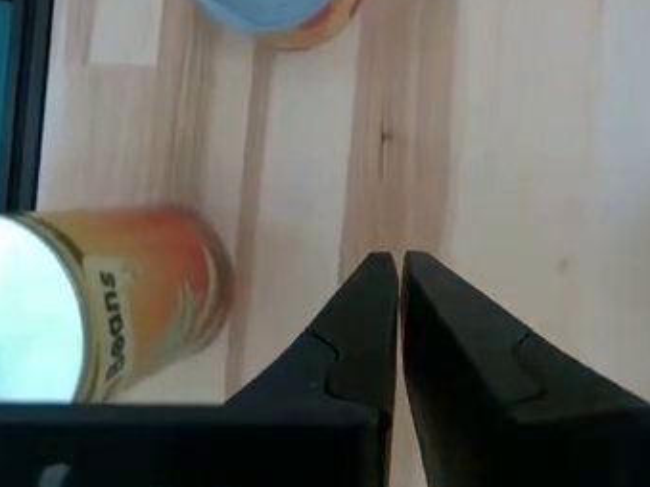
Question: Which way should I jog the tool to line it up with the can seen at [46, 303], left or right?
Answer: left

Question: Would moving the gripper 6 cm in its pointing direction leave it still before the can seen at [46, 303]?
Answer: no

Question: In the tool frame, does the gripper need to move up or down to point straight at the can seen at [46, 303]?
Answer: down

